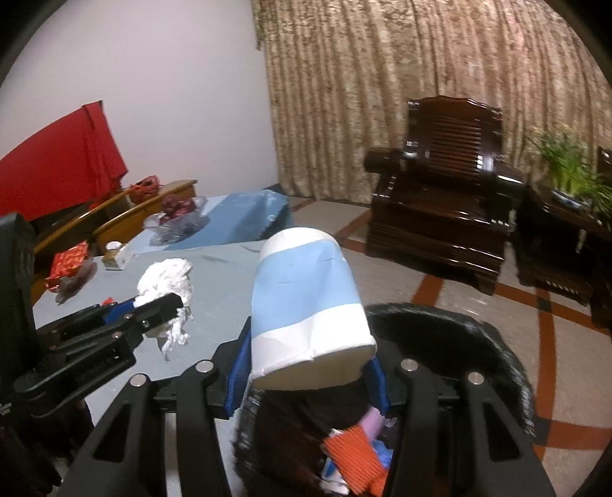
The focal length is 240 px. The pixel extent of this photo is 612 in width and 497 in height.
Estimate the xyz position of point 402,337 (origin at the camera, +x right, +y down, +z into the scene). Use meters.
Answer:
(0.141, 0.113, 0.312)

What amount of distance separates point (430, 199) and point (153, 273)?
53.32 inches

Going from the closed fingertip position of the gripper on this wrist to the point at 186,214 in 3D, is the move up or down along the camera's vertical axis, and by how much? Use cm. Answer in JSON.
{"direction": "up", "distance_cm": 18.9}

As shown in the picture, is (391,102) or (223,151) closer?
(391,102)

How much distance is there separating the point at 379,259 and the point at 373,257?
4.3 cm

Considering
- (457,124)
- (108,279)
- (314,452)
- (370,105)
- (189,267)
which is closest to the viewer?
(189,267)

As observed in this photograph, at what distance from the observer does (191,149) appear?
174.3 cm

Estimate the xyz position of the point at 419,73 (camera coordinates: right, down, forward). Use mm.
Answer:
(847, -1407, 1189)

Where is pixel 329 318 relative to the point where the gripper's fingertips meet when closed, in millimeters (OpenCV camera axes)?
(8, -15, -41)

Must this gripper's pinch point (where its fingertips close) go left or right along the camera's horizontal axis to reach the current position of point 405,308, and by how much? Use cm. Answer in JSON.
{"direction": "right", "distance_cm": 13.9}

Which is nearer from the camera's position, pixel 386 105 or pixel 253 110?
pixel 386 105

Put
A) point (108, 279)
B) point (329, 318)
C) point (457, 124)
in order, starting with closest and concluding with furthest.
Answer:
point (329, 318), point (108, 279), point (457, 124)

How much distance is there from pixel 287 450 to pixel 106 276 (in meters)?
0.792

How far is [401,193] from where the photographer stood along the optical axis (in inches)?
49.12

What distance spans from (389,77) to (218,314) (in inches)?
79.82

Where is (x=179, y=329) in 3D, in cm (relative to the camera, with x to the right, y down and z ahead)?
(-9.4, 5.1, 15.1)

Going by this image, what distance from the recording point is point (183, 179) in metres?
1.775

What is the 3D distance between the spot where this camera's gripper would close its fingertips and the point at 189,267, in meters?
0.117

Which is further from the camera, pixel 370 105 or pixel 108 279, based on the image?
pixel 370 105

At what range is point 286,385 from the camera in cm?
9.1

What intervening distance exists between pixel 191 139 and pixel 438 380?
2.258 m

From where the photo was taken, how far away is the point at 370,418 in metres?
0.357

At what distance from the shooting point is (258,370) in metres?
0.086

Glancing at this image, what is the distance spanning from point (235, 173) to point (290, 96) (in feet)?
3.376

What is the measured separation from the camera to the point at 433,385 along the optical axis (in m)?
0.063

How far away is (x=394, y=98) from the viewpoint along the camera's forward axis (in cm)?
145.9

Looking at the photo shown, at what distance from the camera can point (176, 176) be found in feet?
5.639
